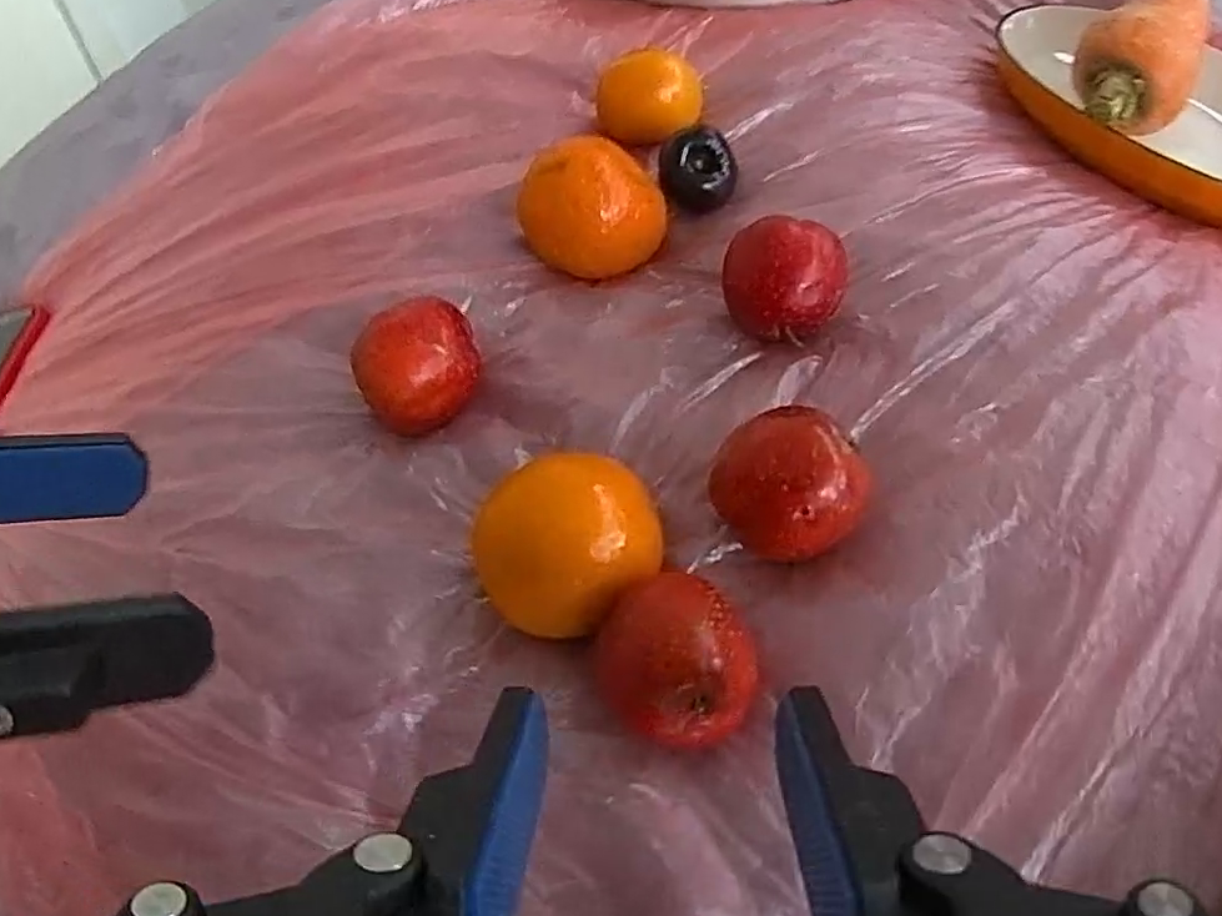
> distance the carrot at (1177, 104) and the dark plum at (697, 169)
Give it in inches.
7.6 in
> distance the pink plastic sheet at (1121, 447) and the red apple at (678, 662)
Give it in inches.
4.6 in
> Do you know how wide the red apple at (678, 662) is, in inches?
1.2 in
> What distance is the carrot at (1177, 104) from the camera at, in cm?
21.3 cm
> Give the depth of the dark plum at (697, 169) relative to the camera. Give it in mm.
221 mm
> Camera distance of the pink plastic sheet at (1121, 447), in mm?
159 mm
